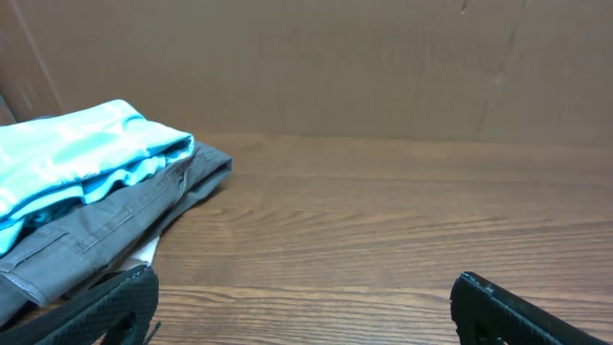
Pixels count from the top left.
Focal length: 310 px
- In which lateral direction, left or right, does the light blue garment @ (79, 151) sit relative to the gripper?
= left
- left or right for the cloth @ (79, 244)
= left
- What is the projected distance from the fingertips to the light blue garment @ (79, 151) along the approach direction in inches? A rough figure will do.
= 9
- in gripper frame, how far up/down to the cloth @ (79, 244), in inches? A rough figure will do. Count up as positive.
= -4
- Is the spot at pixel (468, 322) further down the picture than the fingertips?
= yes
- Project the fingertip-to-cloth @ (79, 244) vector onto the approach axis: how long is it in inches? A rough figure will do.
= 5
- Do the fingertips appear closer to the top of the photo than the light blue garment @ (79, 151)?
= no
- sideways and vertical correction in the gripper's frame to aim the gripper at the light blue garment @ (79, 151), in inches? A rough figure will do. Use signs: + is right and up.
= -9, -2
